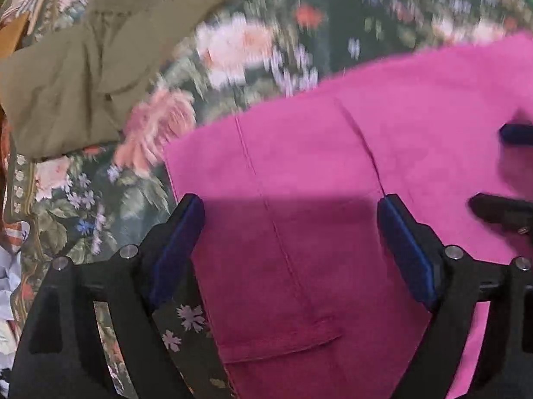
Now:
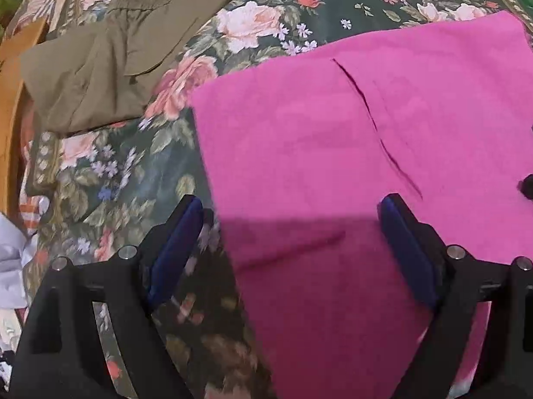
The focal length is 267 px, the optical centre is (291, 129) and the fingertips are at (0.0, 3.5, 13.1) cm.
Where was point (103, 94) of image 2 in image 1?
[77, 114]
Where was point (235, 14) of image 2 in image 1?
[219, 33]
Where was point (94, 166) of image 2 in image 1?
[70, 198]
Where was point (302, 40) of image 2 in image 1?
[299, 70]
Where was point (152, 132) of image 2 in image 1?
[122, 188]
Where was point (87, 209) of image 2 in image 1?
[66, 242]
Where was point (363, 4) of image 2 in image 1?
[373, 21]
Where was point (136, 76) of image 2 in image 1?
[111, 95]
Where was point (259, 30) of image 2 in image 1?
[247, 56]
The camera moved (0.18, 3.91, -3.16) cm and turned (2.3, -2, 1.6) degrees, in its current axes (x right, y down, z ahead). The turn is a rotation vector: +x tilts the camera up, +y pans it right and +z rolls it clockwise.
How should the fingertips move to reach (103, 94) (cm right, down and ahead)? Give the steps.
Same point in image 1: (77, 114)
Lens distortion: too large to triangulate
Depth ≈ 24.0 cm
Right of the camera ≈ -20.8 cm
Down from the camera ≈ -3.9 cm
From the fingertips = (right, down, depth) − fingertips = (-20.8, -3.9, 24.0) − (0.0, 3.5, 13.1) = (-20.8, -7.4, 10.9) cm
Between the fingers? no
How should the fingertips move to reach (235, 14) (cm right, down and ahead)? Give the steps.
Same point in image 1: (219, 33)
Lens distortion: too large to triangulate
Depth ≈ 20.6 cm
Right of the camera ≈ -4.7 cm
Down from the camera ≈ -9.7 cm
From the fingertips = (right, down, depth) − fingertips = (-4.7, -9.7, 20.6) − (0.0, 3.5, 13.1) = (-4.7, -13.2, 7.5) cm
Between the fingers? no
